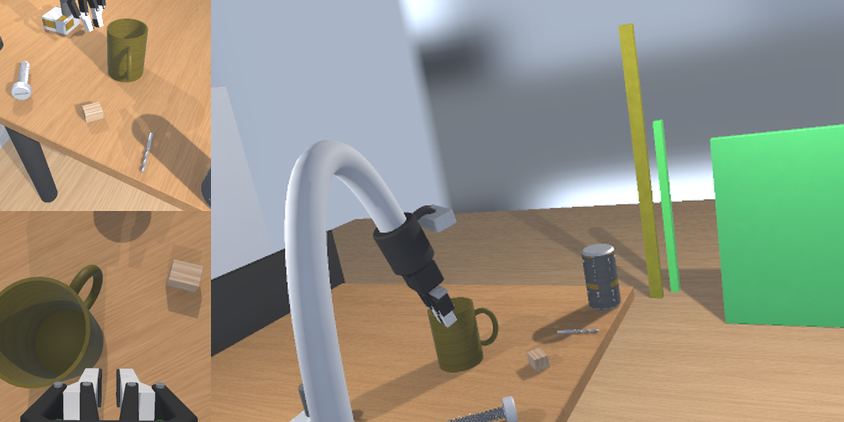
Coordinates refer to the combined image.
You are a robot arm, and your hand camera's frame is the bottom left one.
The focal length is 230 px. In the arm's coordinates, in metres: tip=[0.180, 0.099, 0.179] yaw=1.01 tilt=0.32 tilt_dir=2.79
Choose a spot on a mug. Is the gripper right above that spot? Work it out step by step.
Mug: at (43, 330)
Spot straight below the gripper: (115, 374)
Error right in the picture ≈ -0.085 m
Error up in the picture ≈ 0.049 m
Picture right, in the arm's axes = (cos(yaw), sin(yaw)) = (cos(1.01), sin(1.01)) = (0.532, 0.847)
Picture up, in the arm's axes = (-sin(yaw), cos(yaw)) = (-0.847, 0.532)
Move = error right × picture right + error up × picture up = -0.085 × (0.532, 0.847) + 0.049 × (-0.847, 0.532) = (-0.087, -0.046) m
New position = tip + move = (0.180, 0.099) + (-0.087, -0.046) = (0.093, 0.053) m
Length of the move = √((-0.087)² + (-0.046)²) = 0.098 m
Lined up (within 0.02 m)? 0.098 ≥ 0.02, so no
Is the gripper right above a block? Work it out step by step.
Block: at (185, 275)
Spot straight below the gripper: (115, 374)
Error right in the picture ≈ 0.077 m
Error up in the picture ≈ 0.107 m
Picture right, in the arm's axes = (cos(yaw), sin(yaw)) = (cos(1.01), sin(1.01)) = (0.532, 0.847)
Picture up, in the arm's axes = (-sin(yaw), cos(yaw)) = (-0.847, 0.532)
Move = error right × picture right + error up × picture up = 0.077 × (0.532, 0.847) + 0.107 × (-0.847, 0.532) = (-0.050, 0.122) m
New position = tip + move = (0.180, 0.099) + (-0.050, 0.122) = (0.130, 0.221) m
Length of the move = √((-0.050)² + 0.122²) = 0.132 m
Lined up (within 0.02 m)? 0.132 ≥ 0.02, so no
